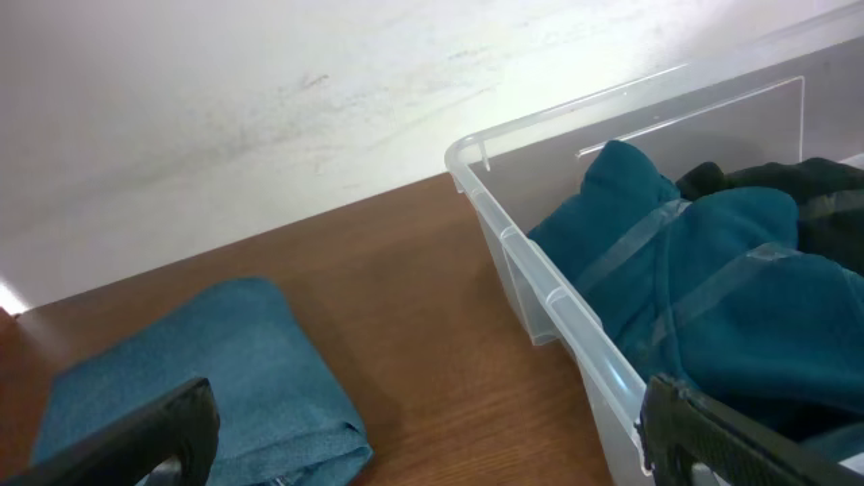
Q1. Is it the blue cloth at (230, 339) or the container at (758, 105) that's closer to the gripper fingers? Answer in a sentence.
A1. My pick is the blue cloth.

